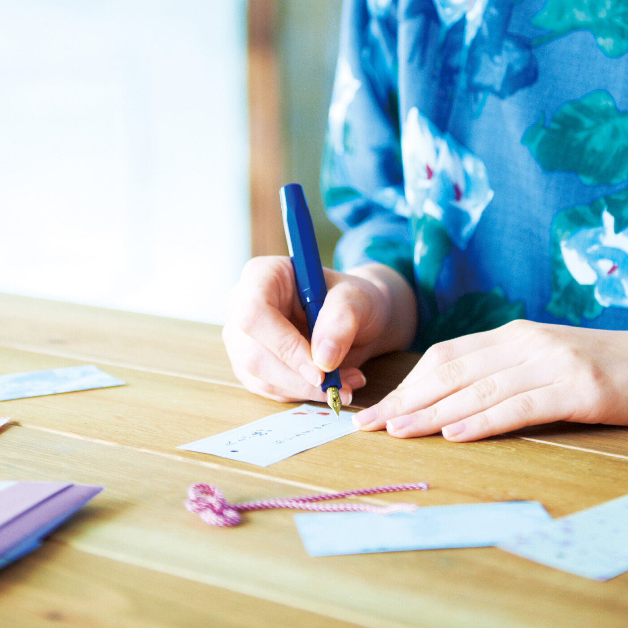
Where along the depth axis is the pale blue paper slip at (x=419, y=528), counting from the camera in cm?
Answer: I'd estimate 42.9 cm.
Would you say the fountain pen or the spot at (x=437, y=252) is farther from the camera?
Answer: It's the spot at (x=437, y=252).
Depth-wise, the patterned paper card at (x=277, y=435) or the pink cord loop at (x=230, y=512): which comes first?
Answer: The pink cord loop.
